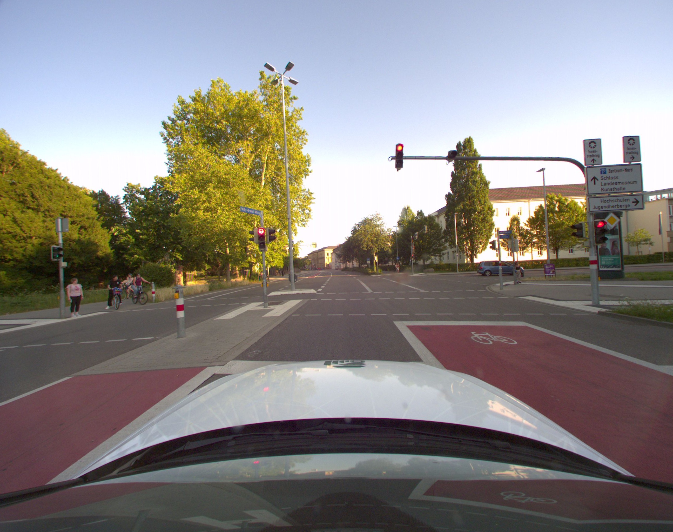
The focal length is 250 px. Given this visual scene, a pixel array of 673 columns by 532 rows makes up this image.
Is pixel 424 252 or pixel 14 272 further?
pixel 424 252

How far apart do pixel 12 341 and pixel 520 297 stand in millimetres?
18042

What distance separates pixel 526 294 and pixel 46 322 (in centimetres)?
2113

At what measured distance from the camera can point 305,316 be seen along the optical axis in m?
7.79

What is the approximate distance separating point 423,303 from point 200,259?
53808mm

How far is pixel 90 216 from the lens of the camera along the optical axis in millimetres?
28898

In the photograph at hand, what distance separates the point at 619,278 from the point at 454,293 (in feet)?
40.7

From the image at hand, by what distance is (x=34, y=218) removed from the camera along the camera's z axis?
24.3 metres

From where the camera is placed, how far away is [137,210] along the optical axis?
39295 mm

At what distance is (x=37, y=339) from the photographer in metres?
7.11

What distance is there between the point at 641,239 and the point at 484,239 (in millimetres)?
26465

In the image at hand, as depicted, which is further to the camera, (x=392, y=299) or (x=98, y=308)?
(x=98, y=308)

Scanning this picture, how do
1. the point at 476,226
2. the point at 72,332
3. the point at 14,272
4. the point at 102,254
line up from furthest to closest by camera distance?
the point at 476,226
the point at 102,254
the point at 14,272
the point at 72,332

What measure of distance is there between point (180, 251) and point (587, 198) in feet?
171

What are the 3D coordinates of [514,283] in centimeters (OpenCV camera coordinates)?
(1242, 136, 1805)

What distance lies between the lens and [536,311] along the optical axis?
325 inches

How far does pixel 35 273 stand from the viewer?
28.1m

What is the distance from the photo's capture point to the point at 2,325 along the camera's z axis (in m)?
9.86

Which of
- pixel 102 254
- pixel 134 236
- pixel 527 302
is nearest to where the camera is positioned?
pixel 527 302

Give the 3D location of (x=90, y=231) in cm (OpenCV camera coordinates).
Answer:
(-2816, -371, 2825)

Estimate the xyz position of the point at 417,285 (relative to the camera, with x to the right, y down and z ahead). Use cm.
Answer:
(585, 158, 1921)

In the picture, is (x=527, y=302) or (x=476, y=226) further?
(x=476, y=226)

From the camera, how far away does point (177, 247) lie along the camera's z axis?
41.4 meters
